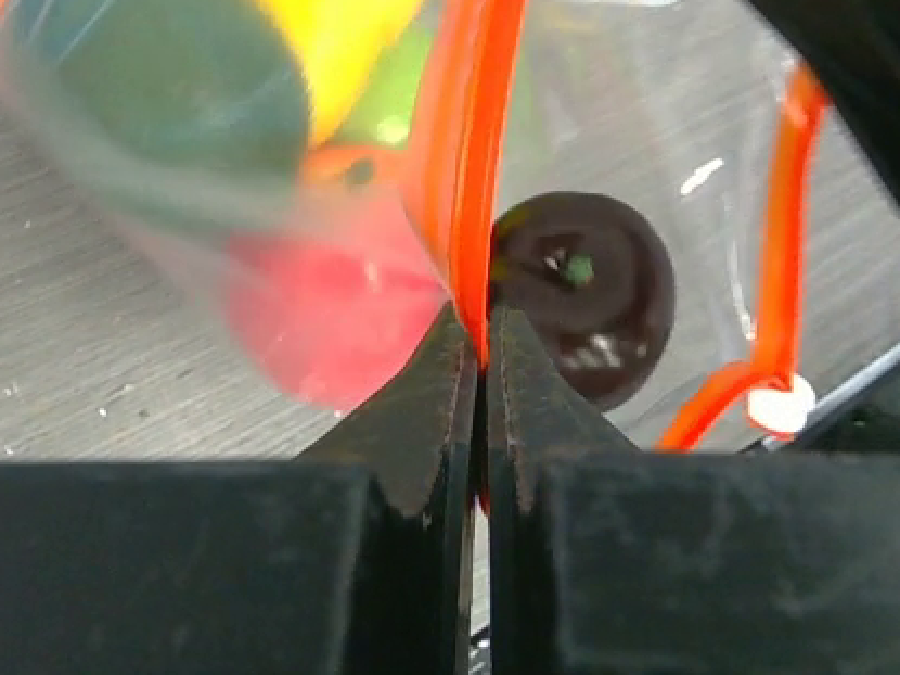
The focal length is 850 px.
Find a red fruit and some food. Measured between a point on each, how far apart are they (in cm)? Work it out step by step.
Red fruit: pixel (332, 307), depth ≈ 36.9 cm
Food: pixel (580, 261), depth ≈ 25.9 cm
Gap in the image plane ≈ 9.8 cm
Depth gap = 36.9 - 25.9 = 11.0 cm
Distance = sqrt(gap in the image plane^2 + depth gap^2) = sqrt(9.8^2 + 11.0^2) = 14.7 cm
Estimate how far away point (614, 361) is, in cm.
24.8
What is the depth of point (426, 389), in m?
0.101
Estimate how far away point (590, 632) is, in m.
0.032
